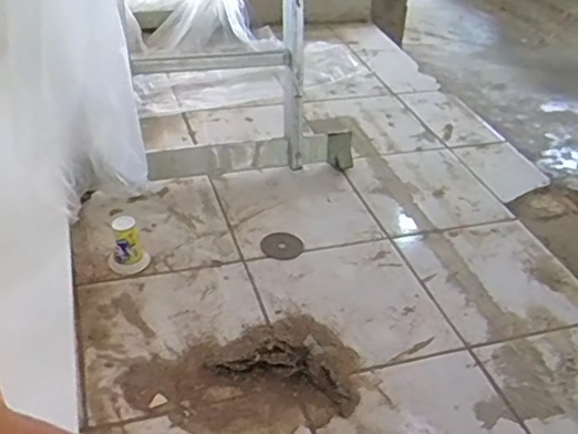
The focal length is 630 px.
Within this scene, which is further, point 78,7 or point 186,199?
point 186,199

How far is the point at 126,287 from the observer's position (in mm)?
1050

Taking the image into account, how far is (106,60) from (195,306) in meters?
0.420

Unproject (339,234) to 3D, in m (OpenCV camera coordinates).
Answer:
(0.097, 0.034, 1.212)

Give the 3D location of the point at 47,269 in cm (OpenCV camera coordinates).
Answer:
(-37.7, 8.2, 97.3)

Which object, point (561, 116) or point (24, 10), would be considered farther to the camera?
point (561, 116)

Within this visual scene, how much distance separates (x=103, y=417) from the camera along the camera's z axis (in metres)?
0.851

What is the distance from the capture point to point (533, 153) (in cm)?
160.9

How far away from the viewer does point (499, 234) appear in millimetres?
1231

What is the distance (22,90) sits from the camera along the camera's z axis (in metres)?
0.959

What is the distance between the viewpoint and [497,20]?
2681 mm

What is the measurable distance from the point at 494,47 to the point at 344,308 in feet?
6.065

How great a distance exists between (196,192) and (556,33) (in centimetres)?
187.4

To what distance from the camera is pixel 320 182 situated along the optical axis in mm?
1333

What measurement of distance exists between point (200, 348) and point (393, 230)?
0.461 metres

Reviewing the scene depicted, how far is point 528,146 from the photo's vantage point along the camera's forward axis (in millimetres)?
1632

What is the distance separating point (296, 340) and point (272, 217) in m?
0.302

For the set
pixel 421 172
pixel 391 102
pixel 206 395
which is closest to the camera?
pixel 206 395

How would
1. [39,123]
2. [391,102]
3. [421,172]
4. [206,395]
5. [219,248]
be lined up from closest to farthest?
[206,395]
[39,123]
[219,248]
[421,172]
[391,102]

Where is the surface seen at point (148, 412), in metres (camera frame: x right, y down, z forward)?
(-0.195, 0.272, 0.863)

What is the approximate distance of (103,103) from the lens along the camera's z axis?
105.5 centimetres

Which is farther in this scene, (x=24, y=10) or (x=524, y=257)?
(x=524, y=257)

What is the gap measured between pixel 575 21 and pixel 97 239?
2153 millimetres
